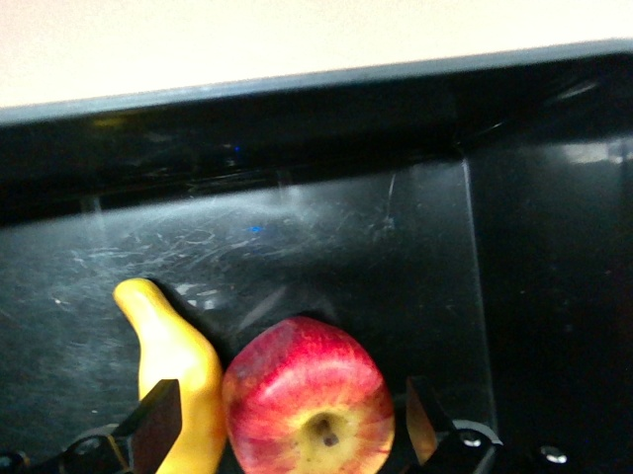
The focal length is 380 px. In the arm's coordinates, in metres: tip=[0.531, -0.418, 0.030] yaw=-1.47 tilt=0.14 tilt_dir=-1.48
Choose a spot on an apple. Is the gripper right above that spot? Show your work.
Apple: at (309, 405)
Going straight down, the gripper lands at: (295, 385)
Gap right in the image ≈ 0.002 m
Gap up in the image ≈ 0.005 m, after correcting for the viewing angle (in raw pixels, the point is below the landing spot)
Image right, in the arm's axes = (cos(yaw), sin(yaw)) = (cos(-1.47), sin(-1.47)) = (0.101, -0.995)
Image up, in the arm's axes = (-sin(yaw), cos(yaw)) = (0.995, 0.101)
Move = gap right × image right + gap up × image up = 0.002 × (0.101, -0.995) + 0.005 × (0.995, 0.101) = (0.005, -0.001) m
Goal = tip + move = (0.531, -0.418) + (0.005, -0.001) = (0.536, -0.419) m
Distance to move = √(0.005² + (-0.001)²) = 0.005 m
Lined up (within 0.02 m)? 0.005 < 0.02, so yes
